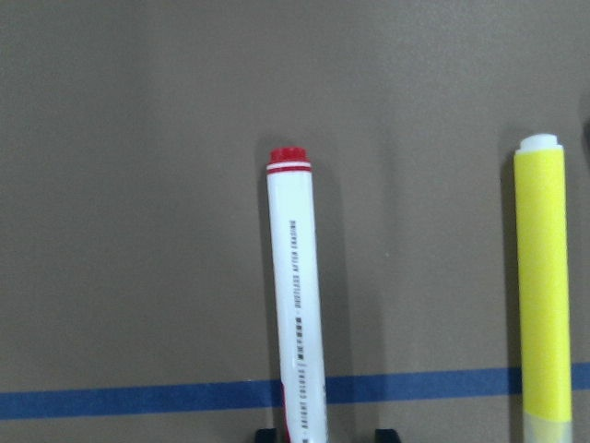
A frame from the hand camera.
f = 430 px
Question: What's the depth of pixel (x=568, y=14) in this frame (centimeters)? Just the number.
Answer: 16.0

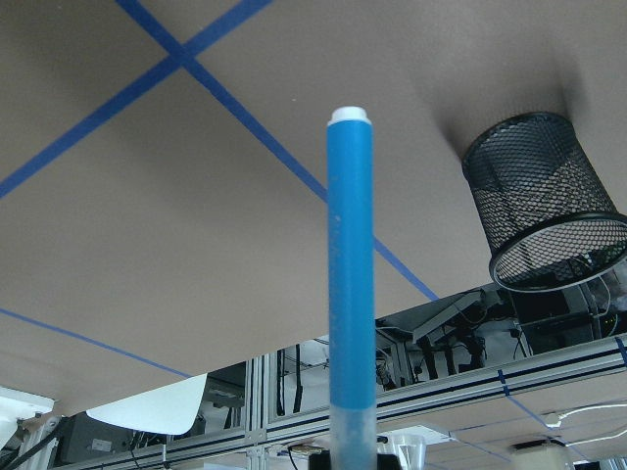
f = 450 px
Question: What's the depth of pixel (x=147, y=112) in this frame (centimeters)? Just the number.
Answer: 30.3

